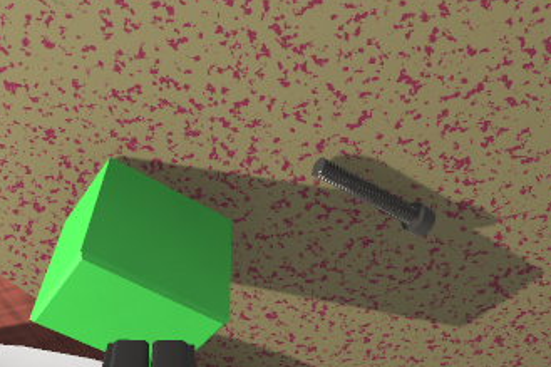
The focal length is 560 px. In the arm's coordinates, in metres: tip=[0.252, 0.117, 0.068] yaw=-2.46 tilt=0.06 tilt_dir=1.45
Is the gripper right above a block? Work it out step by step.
Block: at (138, 265)
Going straight down, the gripper lands at: (177, 182)
Offset right in the image ≈ -0.007 m
Offset up in the image ≈ 0.001 m
Image right, in the arm's axes = (cos(yaw), sin(yaw)) = (cos(-2.46), sin(-2.46)) = (-0.777, -0.630)
Image up, in the arm's axes = (-sin(yaw), cos(yaw)) = (0.630, -0.777)
Move = offset right × image right + offset up × image up = -0.007 × (-0.777, -0.630) + 0.001 × (0.630, -0.777) = (0.006, 0.004) m
New position = tip + move = (0.252, 0.117) + (0.006, 0.004) = (0.258, 0.121) m
Distance to move = √(0.006² + 0.004²) = 0.007 m
Lined up (within 0.02 m)? 0.007 < 0.02, so yes
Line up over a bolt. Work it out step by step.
Bolt: at (379, 196)
Going straight down, the gripper lands at: (177, 182)
Offset right in the image ≈ 0.058 m
Offset up in the image ≈ 0.003 m
Image right, in the arm's axes = (cos(yaw), sin(yaw)) = (cos(-2.46), sin(-2.46)) = (-0.777, -0.630)
Image up, in the arm's axes = (-sin(yaw), cos(yaw)) = (0.630, -0.777)
Move = offset right × image right + offset up × image up = 0.058 × (-0.777, -0.630) + 0.003 × (0.630, -0.777) = (-0.043, -0.039) m
New position = tip + move = (0.252, 0.117) + (-0.043, -0.039) = (0.209, 0.078) m
Distance to move = √((-0.043)² + (-0.039)²) = 0.058 m
Lined up already (within 0.02 m)? 0.058 ≥ 0.02, so no
